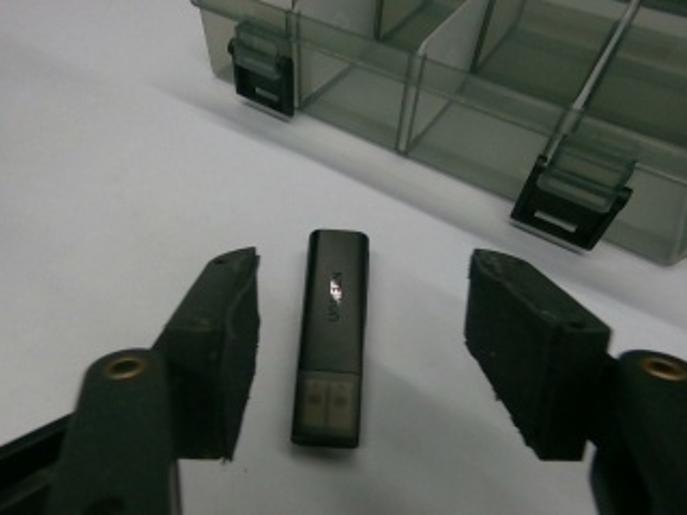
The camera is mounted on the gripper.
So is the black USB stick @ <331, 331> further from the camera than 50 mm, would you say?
Yes.
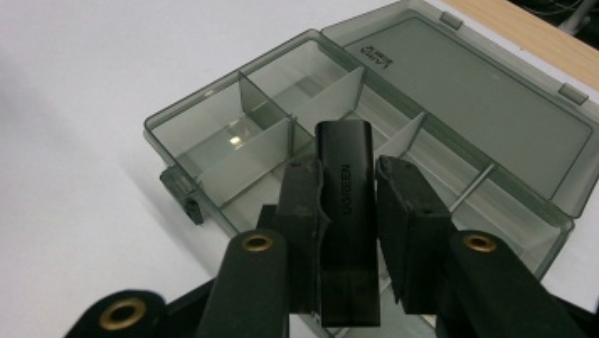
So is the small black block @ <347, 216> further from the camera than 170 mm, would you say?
No.
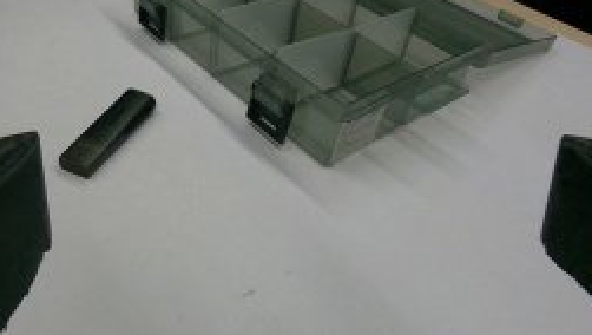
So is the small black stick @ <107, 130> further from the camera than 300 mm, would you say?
No.
